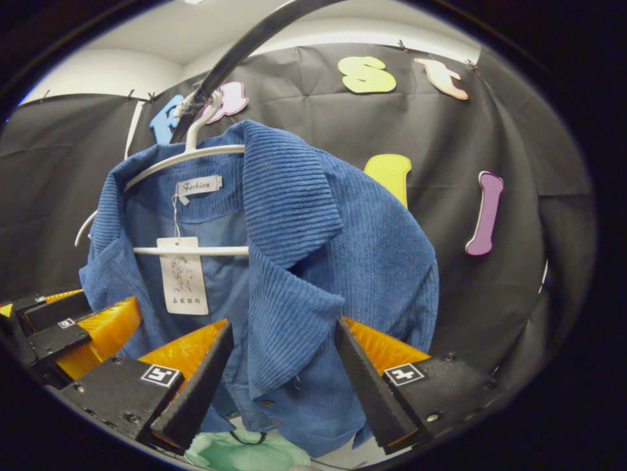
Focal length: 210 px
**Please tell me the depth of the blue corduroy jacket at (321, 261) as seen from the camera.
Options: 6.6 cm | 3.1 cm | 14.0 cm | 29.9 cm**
14.0 cm

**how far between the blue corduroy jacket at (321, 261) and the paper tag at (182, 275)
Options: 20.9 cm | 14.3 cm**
14.3 cm

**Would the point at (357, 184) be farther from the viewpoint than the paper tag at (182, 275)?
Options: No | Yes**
No

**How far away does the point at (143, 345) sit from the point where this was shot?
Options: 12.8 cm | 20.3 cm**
12.8 cm

